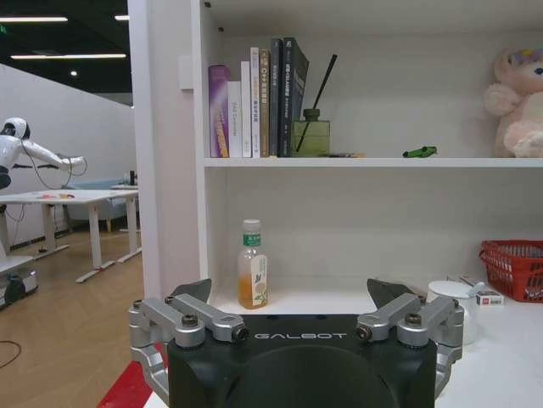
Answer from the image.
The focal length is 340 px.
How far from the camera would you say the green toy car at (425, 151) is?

81.8 centimetres.

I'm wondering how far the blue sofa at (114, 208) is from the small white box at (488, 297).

506.0 centimetres.

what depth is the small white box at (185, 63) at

93.3 centimetres.

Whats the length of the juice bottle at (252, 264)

20.7 centimetres.

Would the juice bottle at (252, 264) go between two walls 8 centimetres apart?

Yes.

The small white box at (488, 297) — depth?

79.3 centimetres.

